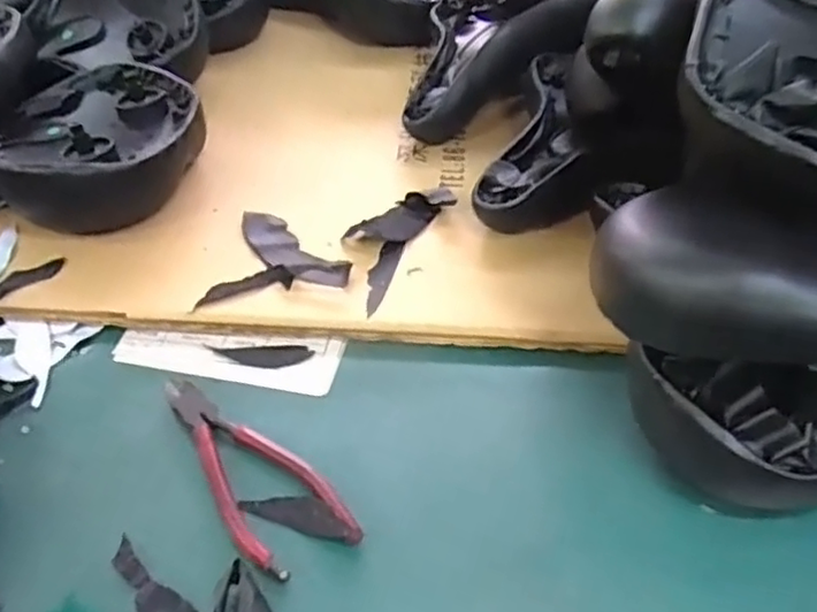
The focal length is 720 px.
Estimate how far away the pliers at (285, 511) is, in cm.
40.7
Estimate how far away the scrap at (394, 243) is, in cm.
54.2
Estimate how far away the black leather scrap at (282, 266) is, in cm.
52.6
